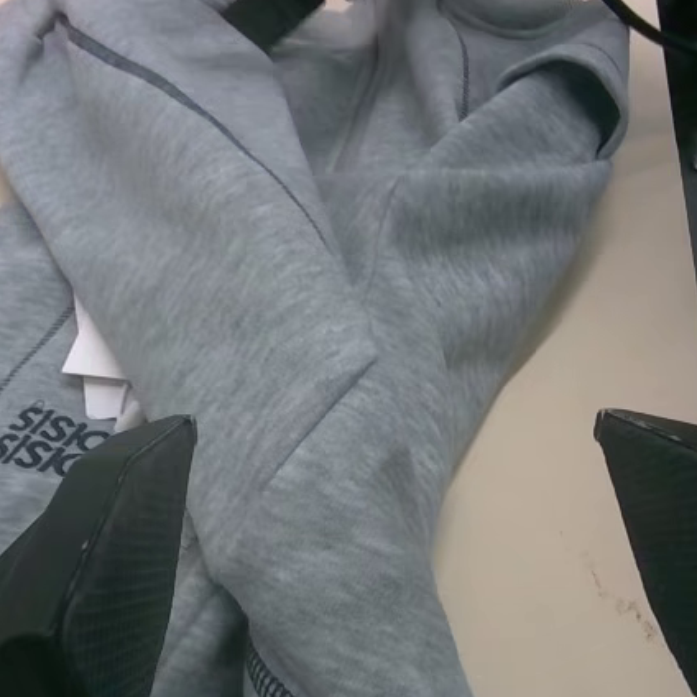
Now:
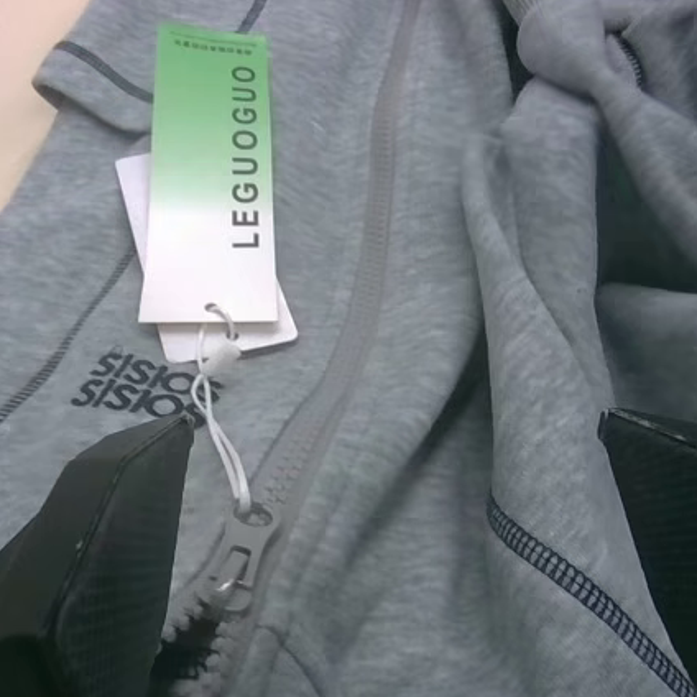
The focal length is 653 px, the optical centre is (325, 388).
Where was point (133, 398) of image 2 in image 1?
[45, 456]
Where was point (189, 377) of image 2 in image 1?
[108, 436]
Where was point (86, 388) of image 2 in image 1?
[0, 443]
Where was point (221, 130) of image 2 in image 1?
moved
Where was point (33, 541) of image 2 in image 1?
on the gripper
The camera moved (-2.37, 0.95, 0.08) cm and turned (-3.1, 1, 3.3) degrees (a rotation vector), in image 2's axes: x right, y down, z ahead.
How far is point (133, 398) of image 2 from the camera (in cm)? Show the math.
In image 1: (45, 456)
Lens distortion: small
With the camera's turn undone = (45, 456) rotated by (3.1, -1, -3.3) degrees = (36, 437)
Shift in x = 36 - 133 = -97 px
Pixels from centre = 36 - 325 = -289 px
Depth = (focal length · move right - pixels from centre · move ahead) / shift = (653 · (-2.37) - (-289) · 0.08) / (-97) = (-1547.61 - (-23.12)) / (-97) = -1524.49 / (-97) = 15.7 cm
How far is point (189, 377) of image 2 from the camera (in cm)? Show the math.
In image 1: (108, 436)
Lens distortion: small
With the camera's turn undone = (108, 436) rotated by (3.1, -1, -3.3) degrees = (98, 414)
Shift in x = 98 - 189 = -91 px
Pixels from centre = 98 - 325 = -227 px
Depth = (focal length · move right - pixels from centre · move ahead) / shift = (653 · (-2.37) - (-227) · 0.08) / (-91) = (-1547.61 - (-18.16)) / (-91) = -1529.45 / (-91) = 16.8 cm
